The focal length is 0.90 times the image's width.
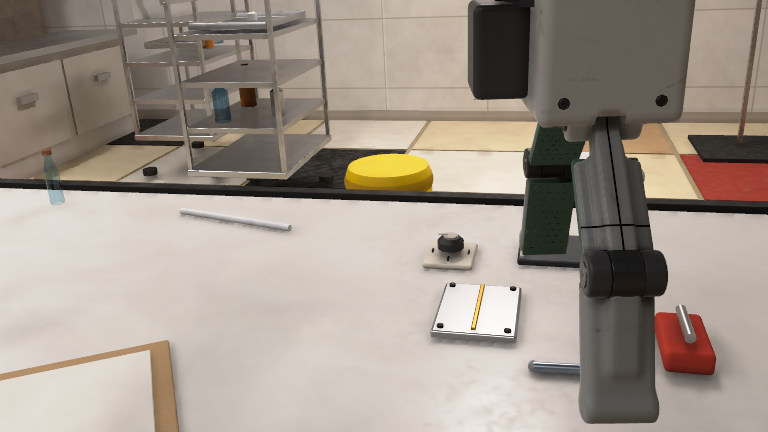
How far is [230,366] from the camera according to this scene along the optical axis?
1.094 meters

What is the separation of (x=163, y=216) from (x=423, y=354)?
92.2 cm

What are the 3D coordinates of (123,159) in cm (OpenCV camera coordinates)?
(-204.1, -44.3, 545.8)

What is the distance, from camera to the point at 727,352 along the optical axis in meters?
1.066

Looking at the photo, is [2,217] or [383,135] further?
[383,135]

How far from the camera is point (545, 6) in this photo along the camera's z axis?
9.29 inches

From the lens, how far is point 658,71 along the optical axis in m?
0.241

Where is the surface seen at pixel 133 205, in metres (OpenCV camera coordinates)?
(-0.662, -0.028, 1.840)

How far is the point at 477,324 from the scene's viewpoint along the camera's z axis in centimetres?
115.0

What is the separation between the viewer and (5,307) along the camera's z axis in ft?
4.335

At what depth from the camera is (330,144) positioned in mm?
5590

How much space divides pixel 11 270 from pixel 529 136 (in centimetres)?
455.8

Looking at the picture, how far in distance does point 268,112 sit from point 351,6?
225.3 cm

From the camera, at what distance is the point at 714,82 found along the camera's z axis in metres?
5.566

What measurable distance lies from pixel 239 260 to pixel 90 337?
14.12 inches

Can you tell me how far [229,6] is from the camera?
6.251m

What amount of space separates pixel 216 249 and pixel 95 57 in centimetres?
485.6

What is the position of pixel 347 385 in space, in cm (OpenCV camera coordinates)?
(-5.4, 25.1, 103.2)

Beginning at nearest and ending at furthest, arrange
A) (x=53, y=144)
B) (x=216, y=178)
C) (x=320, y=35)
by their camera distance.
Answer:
1. (x=320, y=35)
2. (x=216, y=178)
3. (x=53, y=144)

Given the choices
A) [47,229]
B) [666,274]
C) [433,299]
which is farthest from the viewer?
[47,229]

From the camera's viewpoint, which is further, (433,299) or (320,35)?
(320,35)

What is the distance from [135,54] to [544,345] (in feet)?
20.853
